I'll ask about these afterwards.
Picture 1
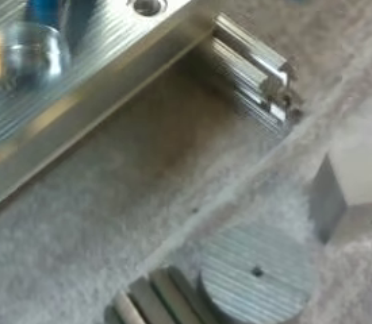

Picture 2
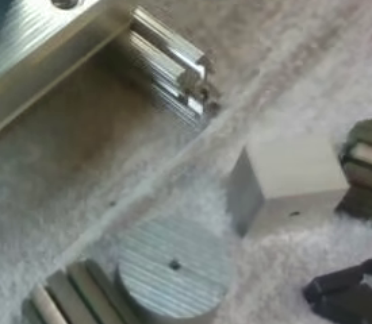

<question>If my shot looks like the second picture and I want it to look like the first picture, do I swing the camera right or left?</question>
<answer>Left</answer>
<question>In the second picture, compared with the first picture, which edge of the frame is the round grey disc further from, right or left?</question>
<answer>Right</answer>
